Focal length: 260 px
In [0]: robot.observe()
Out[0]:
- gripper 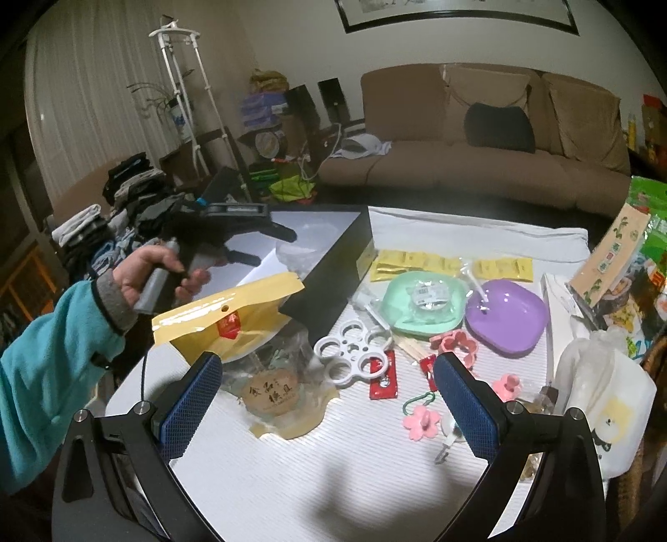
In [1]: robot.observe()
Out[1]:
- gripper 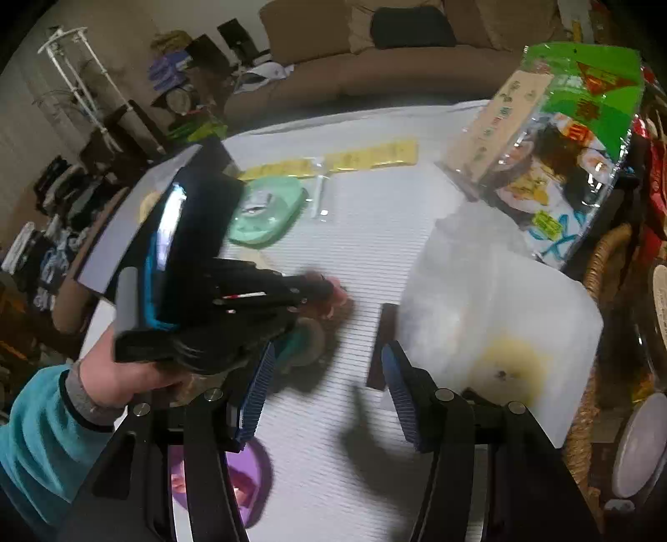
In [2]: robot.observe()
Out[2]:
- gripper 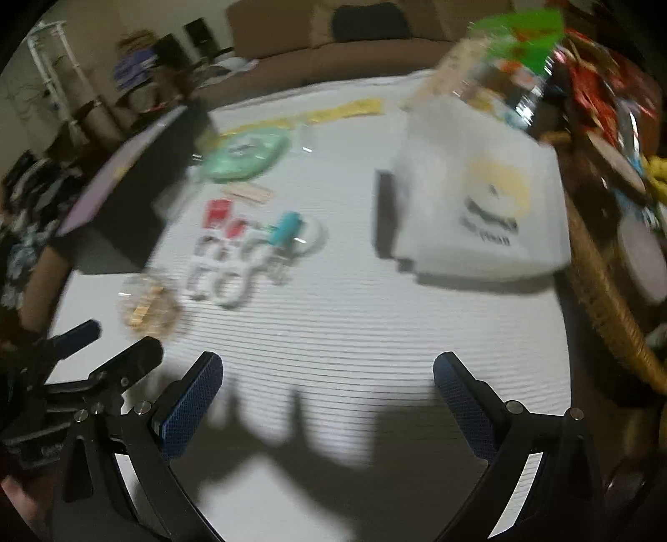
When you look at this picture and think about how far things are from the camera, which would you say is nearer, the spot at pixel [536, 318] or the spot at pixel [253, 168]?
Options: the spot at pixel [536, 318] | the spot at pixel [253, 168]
the spot at pixel [536, 318]

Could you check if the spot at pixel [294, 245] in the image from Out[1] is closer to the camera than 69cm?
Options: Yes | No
Yes

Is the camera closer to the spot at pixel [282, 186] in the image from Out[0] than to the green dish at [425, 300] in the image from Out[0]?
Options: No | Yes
No

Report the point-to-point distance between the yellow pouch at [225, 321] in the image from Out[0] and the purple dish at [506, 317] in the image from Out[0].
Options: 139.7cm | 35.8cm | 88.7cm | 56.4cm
35.8cm

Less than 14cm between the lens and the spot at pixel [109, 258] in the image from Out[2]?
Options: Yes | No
No

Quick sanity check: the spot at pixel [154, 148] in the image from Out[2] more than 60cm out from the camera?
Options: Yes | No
No

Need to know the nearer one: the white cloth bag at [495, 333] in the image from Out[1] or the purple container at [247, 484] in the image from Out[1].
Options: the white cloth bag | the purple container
the white cloth bag

